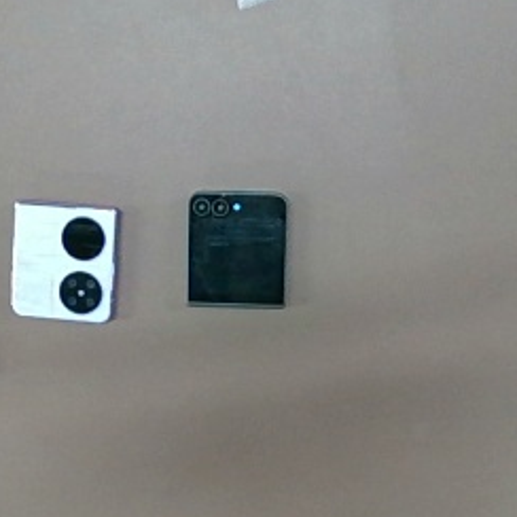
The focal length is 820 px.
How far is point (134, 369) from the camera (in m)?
0.627
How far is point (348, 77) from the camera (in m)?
0.579
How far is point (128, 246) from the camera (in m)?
0.610
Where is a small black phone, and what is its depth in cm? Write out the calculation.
Location: (236, 248)
Edges: (238, 191), (238, 306)
Span in the image = 306 - 191 = 115 px
Actual span ≈ 8.4 cm
Depth = focal length × actual span / span in the image = 820 × 8.4 / 115 = 59.9 cm
